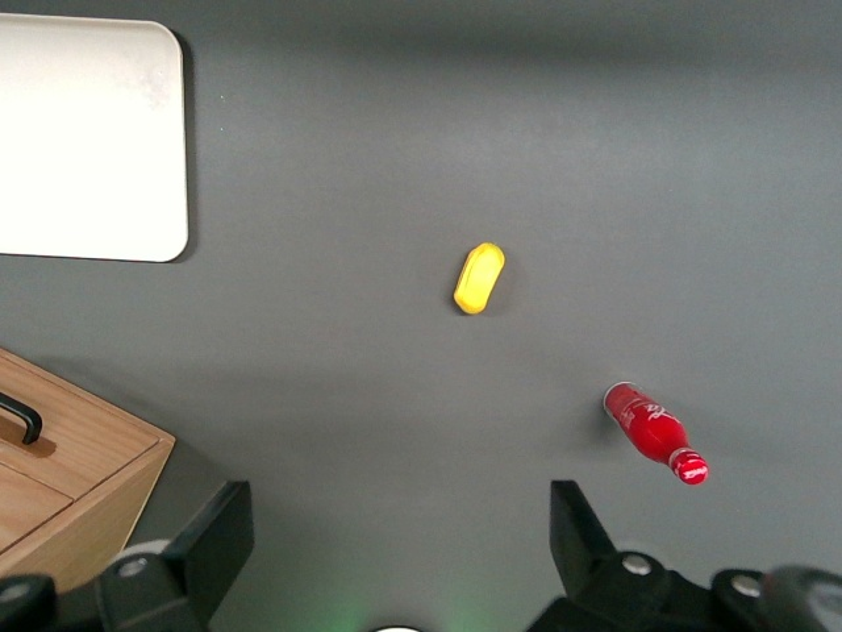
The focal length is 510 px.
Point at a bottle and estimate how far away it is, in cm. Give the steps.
Position in the image: (653, 428)
Opposite edges: (640, 451), (674, 417)
Size in the image = √((674 - 640)² + (451 - 417)²) = 48 px
Physical size ≈ 4.8 cm
Distance = focal length · physical size / size in the image = 510 · 4.8 / 48 = 51.0 cm
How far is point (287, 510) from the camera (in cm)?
67.1
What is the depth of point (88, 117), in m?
0.584
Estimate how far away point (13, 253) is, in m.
0.613
